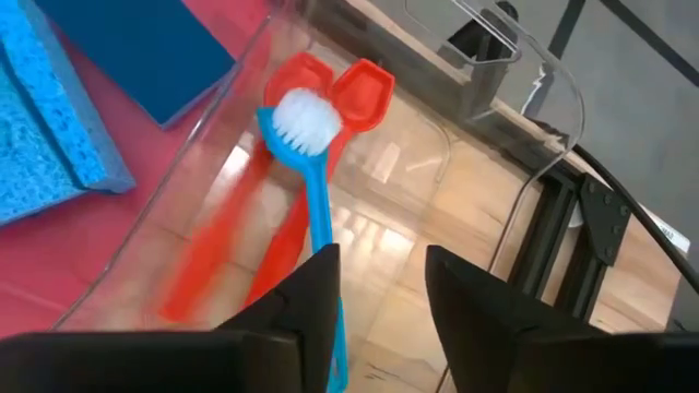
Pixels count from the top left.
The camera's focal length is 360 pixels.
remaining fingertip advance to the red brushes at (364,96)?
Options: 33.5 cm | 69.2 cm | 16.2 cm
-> 16.2 cm
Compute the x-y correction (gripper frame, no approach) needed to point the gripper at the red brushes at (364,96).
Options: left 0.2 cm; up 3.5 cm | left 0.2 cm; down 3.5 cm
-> left 0.2 cm; up 3.5 cm
